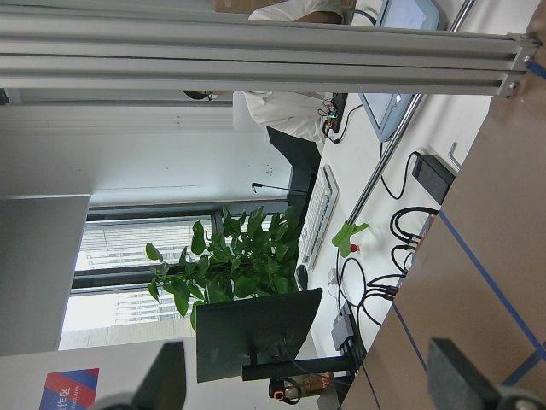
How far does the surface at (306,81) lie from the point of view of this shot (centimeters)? about 40.2 centimeters
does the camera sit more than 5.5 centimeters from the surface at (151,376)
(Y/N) Y
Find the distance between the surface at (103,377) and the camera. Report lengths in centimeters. about 236.3 centimeters
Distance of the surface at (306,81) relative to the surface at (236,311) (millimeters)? about 683 millimeters
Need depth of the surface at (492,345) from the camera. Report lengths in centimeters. about 52.0 centimeters
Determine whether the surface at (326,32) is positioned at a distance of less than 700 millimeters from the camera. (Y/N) Y
